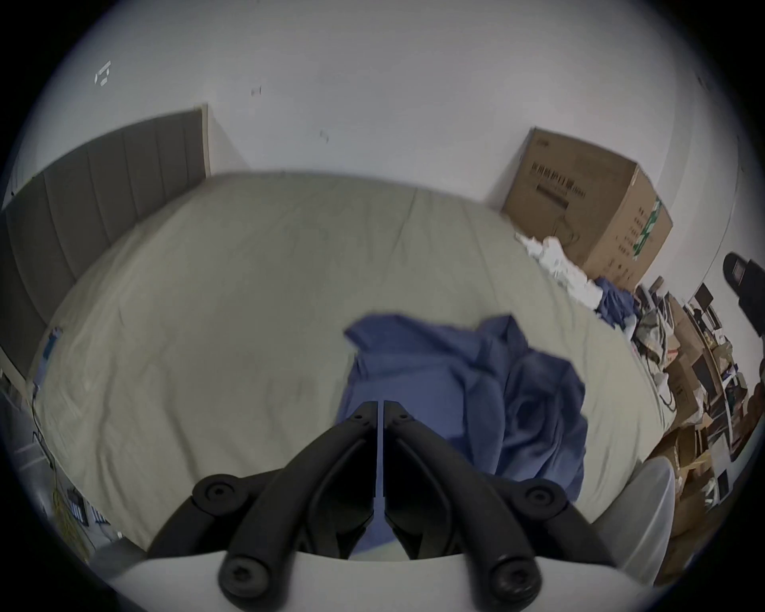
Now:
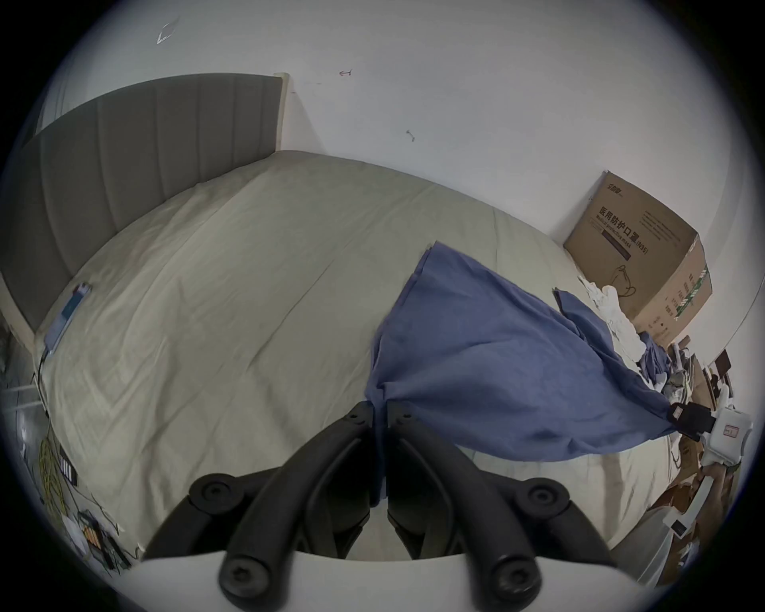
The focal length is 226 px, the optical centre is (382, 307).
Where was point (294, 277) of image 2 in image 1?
[195, 289]
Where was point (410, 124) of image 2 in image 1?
[322, 125]
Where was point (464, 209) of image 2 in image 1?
[379, 194]
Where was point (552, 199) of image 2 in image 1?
[480, 166]
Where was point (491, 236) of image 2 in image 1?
[402, 214]
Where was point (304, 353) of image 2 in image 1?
[194, 345]
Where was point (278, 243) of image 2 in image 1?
[188, 264]
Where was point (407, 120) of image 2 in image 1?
[318, 122]
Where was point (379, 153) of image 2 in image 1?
[298, 159]
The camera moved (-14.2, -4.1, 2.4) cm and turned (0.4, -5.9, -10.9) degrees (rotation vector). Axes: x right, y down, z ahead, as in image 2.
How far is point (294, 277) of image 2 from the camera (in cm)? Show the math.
Same point in image 1: (195, 289)
Lens distortion: too large to triangulate
Estimated depth ≈ 29.1 cm
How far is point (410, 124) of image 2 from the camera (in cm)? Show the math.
Same point in image 1: (322, 125)
Lens distortion: too large to triangulate
Estimated depth ≈ 72.4 cm
